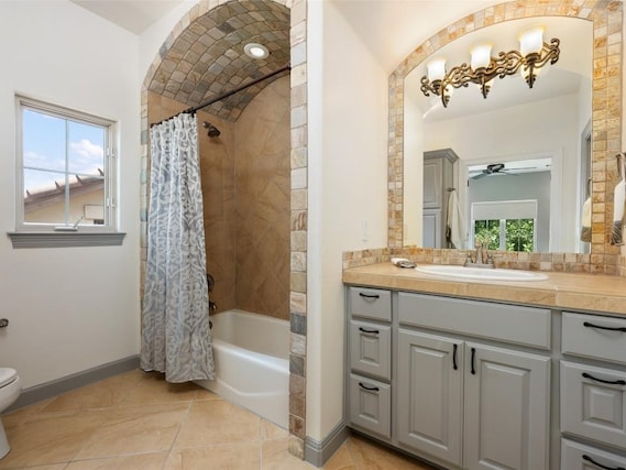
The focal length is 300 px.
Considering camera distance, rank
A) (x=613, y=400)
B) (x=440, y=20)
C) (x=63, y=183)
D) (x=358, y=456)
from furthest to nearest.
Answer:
1. (x=63, y=183)
2. (x=440, y=20)
3. (x=358, y=456)
4. (x=613, y=400)

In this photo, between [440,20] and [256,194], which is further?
[256,194]

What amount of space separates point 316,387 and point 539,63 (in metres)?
2.16

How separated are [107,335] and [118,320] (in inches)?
4.7

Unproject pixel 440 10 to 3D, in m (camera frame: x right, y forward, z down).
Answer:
(0.77, 1.80, -1.35)

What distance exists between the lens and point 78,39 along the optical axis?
220 centimetres

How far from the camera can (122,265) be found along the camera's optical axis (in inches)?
97.1

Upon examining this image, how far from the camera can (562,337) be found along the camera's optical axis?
113cm

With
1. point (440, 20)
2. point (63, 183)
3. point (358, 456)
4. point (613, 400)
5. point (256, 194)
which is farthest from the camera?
point (256, 194)

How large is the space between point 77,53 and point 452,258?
297 centimetres

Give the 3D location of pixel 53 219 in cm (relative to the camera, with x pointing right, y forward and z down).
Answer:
(-181, 216, -11)

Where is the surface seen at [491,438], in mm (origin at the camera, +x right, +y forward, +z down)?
(757, 1268, 863)

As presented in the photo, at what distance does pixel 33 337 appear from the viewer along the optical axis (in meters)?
2.03

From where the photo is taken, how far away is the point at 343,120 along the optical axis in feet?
5.38

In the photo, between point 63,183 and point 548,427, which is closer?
point 548,427

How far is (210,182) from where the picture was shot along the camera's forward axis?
114 inches

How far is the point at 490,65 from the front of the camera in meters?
1.83

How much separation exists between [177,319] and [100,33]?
7.27ft

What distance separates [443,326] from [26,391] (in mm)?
2574

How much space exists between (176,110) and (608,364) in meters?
3.17

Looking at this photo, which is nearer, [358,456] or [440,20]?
[358,456]

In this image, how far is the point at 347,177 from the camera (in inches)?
66.1

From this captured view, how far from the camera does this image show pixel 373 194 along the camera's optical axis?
197 centimetres
